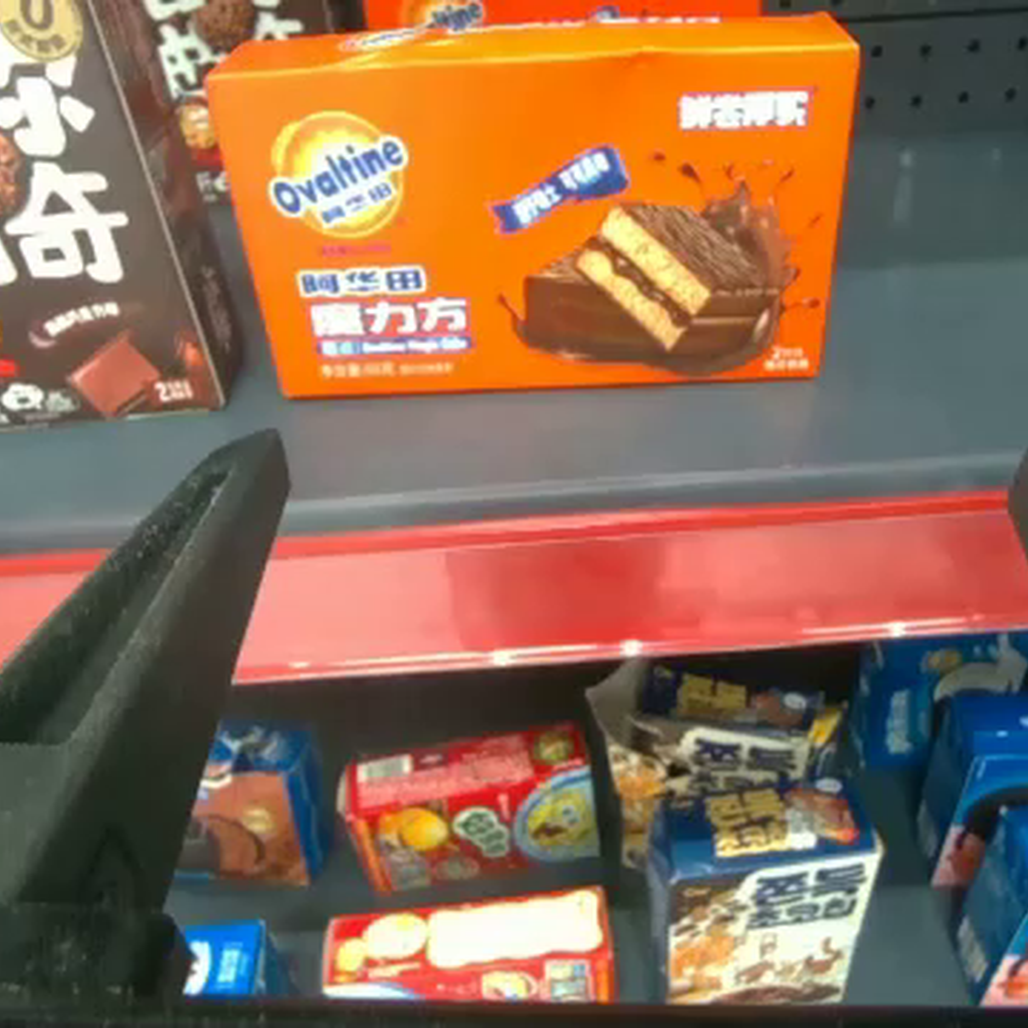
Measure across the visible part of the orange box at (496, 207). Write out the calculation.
Physical size ≈ 16.5 cm
Opposite edges: (240, 217), (842, 194)
Apparent size = sqrt((842 - 240)^2 + (217 - 194)^2) = 602 px
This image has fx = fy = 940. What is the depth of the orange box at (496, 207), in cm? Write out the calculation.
Depth = focal length * physical size / apparent size = 940 * 16.5 / 602 = 25.8 cm
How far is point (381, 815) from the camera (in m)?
0.535
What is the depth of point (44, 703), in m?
0.085
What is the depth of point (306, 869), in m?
0.572
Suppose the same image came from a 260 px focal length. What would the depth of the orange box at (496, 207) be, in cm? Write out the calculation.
Depth = focal length * physical size / apparent size = 260 * 16.5 / 602 = 7.1 cm
